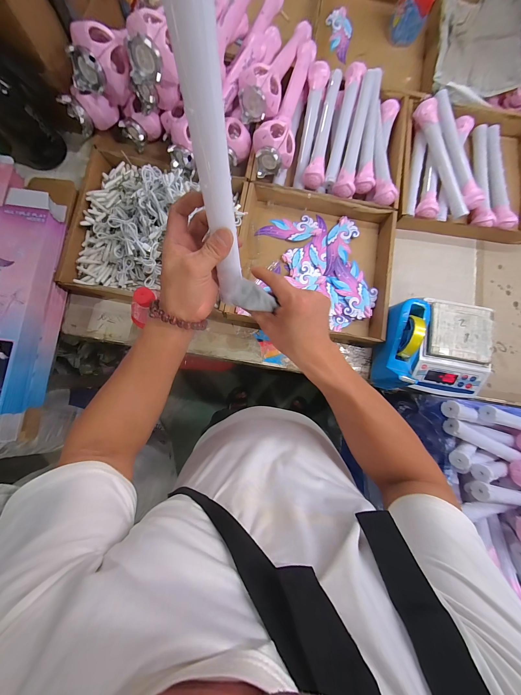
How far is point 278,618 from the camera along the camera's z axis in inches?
5.97

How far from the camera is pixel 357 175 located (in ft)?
2.118

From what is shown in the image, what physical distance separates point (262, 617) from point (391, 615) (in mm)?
84

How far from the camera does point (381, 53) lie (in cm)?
80.2

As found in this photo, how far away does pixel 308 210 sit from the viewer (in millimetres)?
662

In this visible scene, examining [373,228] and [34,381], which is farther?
[373,228]

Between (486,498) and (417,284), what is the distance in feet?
1.604

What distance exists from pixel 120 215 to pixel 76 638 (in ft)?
2.140

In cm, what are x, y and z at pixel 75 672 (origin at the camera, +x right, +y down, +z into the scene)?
(-8.9, 15.6, 12.1)

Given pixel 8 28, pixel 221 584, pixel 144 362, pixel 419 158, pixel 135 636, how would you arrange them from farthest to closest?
pixel 419 158 > pixel 8 28 > pixel 144 362 > pixel 221 584 > pixel 135 636

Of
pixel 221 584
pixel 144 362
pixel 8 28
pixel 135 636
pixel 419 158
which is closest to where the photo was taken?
pixel 135 636

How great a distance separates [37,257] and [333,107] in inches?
31.60

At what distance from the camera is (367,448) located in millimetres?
318

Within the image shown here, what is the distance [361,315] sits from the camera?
626mm

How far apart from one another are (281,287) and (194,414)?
120.1 cm

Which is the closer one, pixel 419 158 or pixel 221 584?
pixel 221 584

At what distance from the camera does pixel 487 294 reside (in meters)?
0.695

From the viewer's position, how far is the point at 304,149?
659 mm

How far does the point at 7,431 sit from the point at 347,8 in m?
1.457

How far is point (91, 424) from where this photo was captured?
0.934ft

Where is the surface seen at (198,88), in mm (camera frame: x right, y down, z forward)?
(-44, -185, 179)

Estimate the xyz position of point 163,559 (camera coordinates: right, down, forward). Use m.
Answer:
(-0.071, 0.154, 0.184)

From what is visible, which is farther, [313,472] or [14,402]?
[14,402]
